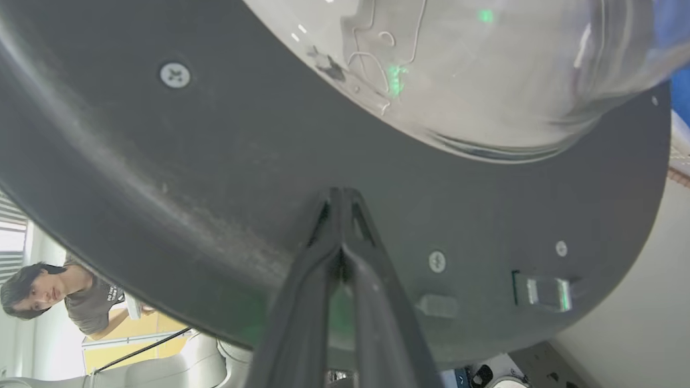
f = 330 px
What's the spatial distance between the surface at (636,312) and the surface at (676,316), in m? Roughly 0.047 m.
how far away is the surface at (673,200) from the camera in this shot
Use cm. The camera is 45.1 cm from the surface at (673,200).
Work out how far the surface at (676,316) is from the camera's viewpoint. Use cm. Maybe 44.9 cm.
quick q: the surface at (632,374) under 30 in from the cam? Yes
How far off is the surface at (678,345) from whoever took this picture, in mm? About 445 mm.
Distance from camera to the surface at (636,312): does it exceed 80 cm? No
